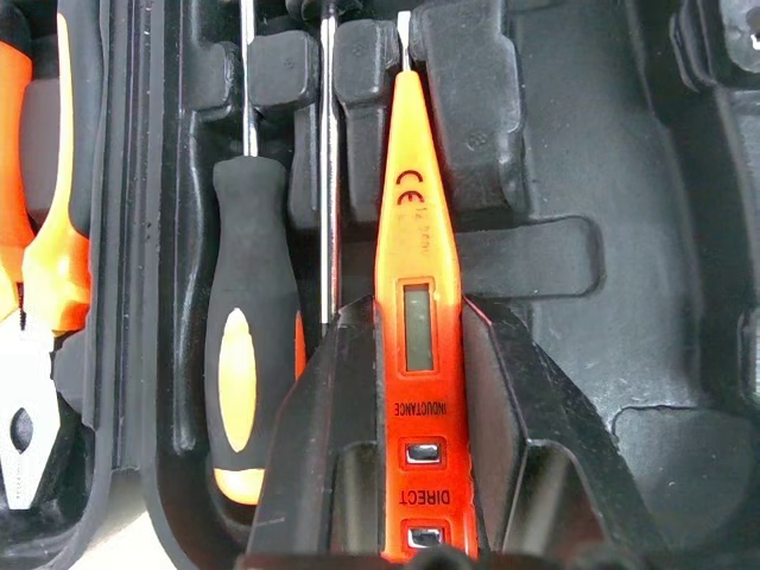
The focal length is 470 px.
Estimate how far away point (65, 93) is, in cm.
12.5
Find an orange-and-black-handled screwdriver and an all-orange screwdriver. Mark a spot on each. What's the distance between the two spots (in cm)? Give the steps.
Orange-and-black-handled screwdriver: at (247, 343), depth ≈ 10.6 cm
All-orange screwdriver: at (418, 297), depth ≈ 9.1 cm
Difference in the image plane ≈ 3.9 cm
Depth difference = 10.6 − 9.1 = 1.5 cm
Distance = √(difference in the image plane² + depth difference²) = √(3.9² + 1.5²) = 4.2 cm
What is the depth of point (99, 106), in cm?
12.0
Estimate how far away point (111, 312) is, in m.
0.111
